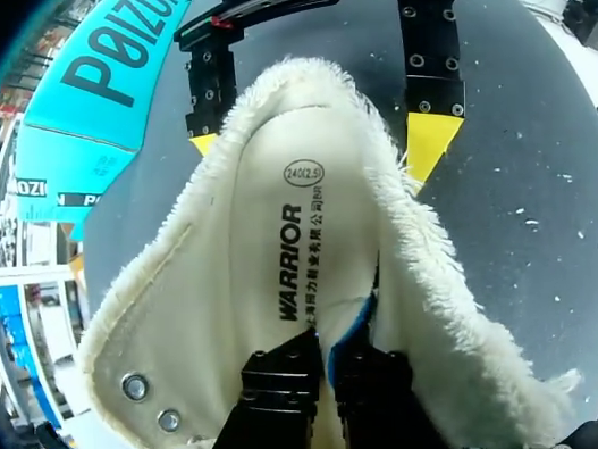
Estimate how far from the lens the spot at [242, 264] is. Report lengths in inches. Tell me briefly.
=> Estimated at 3.9 in.
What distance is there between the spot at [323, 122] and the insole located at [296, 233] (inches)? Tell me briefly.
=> Around 1.9 in.
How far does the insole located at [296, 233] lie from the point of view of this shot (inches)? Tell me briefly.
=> Depth: 3.9 in.
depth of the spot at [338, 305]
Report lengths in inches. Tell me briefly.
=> 3.7 in.
